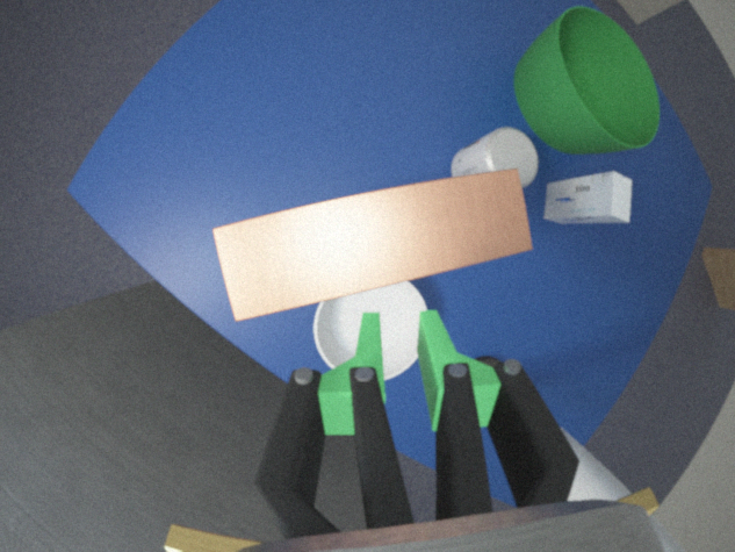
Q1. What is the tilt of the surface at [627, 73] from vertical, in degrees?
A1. 4 deg

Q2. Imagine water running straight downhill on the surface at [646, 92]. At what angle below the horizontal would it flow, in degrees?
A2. 88 deg

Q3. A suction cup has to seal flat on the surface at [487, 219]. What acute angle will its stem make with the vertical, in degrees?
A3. 0 deg

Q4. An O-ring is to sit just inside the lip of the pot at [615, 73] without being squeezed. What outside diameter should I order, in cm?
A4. 22.1 centimeters

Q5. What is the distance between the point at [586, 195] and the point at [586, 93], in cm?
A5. 26.3 centimeters

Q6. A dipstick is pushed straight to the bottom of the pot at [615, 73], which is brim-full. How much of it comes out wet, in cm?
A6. 13.5 centimeters

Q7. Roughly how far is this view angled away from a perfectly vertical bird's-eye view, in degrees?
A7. 11 deg

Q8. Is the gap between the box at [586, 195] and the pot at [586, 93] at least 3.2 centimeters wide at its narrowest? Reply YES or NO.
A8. YES

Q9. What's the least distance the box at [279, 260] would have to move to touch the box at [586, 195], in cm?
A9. 21.2 centimeters

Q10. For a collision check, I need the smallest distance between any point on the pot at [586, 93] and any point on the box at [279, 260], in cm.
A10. 22.6 centimeters

